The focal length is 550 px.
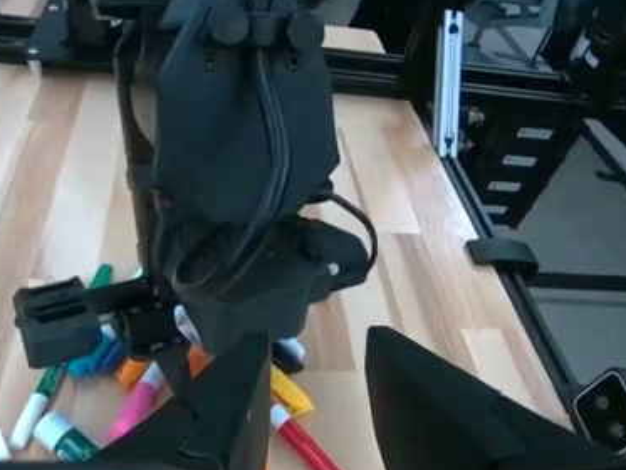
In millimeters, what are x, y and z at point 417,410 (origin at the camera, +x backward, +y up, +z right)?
(-80, -26, 15)

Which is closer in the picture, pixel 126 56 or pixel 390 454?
pixel 390 454

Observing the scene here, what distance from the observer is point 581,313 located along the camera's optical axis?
69.68 inches

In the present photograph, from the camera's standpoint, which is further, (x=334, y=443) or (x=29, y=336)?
(x=334, y=443)

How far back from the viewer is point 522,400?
1.233ft

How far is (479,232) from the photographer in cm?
50.5

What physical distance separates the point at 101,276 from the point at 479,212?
13.62 inches

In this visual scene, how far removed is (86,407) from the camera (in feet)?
0.997

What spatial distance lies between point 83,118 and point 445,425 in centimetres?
51.7

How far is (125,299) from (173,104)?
138 mm

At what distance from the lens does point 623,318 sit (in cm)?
180.1

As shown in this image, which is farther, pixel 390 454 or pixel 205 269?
pixel 205 269

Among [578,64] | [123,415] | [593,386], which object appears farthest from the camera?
[578,64]

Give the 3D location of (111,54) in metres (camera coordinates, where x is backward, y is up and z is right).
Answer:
(-0.565, 0.190, -0.212)

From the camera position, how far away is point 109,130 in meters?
0.504

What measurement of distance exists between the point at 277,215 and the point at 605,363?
1.733 m

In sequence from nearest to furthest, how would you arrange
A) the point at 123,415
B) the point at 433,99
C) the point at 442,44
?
the point at 123,415 → the point at 442,44 → the point at 433,99

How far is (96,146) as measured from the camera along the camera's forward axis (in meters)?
0.483

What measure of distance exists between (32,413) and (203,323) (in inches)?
5.51

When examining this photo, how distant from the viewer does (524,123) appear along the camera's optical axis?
70.4 cm

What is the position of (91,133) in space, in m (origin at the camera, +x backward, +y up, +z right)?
(-0.496, 0.095, -0.207)

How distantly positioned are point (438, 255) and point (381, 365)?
0.386m

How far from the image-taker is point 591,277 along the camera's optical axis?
191.4cm
